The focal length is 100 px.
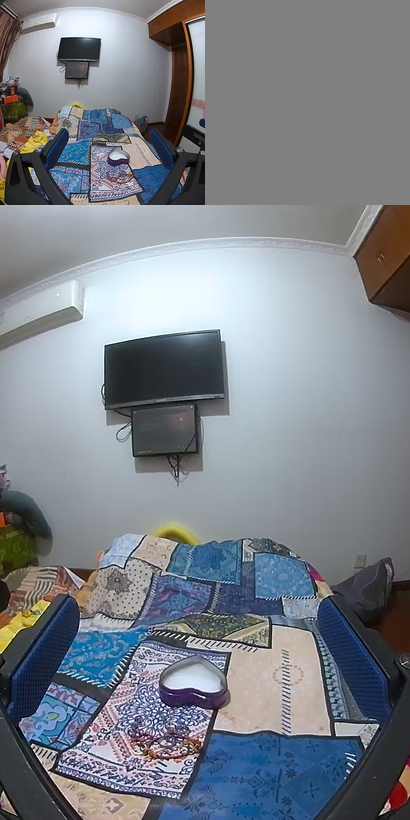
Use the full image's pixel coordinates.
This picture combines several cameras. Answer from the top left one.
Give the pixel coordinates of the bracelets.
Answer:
(120,176)

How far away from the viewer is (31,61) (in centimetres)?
137.5

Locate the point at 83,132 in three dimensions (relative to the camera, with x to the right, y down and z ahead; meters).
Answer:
(-0.162, 0.246, 0.756)

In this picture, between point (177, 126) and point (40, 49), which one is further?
point (177, 126)

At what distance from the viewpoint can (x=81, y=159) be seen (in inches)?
15.03

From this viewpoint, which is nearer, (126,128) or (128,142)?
(128,142)

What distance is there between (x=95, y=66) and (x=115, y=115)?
99.5 centimetres

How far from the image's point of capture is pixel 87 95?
5.583ft

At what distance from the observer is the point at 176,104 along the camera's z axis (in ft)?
5.43

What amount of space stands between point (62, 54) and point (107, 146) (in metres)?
1.56

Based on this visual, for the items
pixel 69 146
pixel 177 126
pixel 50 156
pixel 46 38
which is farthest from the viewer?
pixel 177 126

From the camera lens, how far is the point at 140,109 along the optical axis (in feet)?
6.36

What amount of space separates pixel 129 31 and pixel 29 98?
2332 millimetres

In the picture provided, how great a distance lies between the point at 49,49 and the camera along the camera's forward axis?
4.589 ft

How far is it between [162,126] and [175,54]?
1803mm

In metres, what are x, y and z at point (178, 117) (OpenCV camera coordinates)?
(1.609, 0.331, 1.568)

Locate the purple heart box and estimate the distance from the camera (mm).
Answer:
[118,157], 386 mm

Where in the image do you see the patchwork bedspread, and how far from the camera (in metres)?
(76,151), 0.434 metres

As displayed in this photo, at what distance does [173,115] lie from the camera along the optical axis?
176.2cm

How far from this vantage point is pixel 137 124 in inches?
66.08
